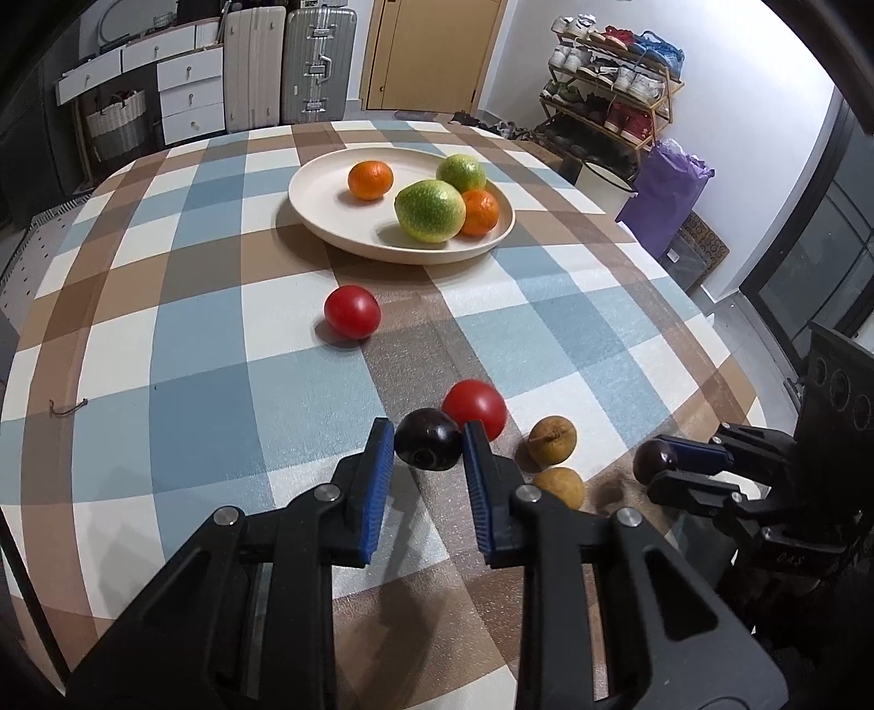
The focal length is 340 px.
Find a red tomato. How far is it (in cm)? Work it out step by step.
Pixel: (471, 400)
Endpoints: (446, 394), (506, 419)
Size in pixels = √((506 - 446)² + (419 - 394)²) = 65 px
Physical size ≈ 3.1 cm
Distance = focal length · physical size / size in pixels = 340 · 3.1 / 65 = 16.2 cm
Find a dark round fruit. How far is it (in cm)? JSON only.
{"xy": [426, 437], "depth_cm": 12.2}
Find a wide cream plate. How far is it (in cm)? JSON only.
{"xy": [359, 228], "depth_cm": 25.5}
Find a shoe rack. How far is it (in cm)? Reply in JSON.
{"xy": [660, 112], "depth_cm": 96.3}
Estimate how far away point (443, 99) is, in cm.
203.2
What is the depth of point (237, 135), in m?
0.37
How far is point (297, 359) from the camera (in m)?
0.18
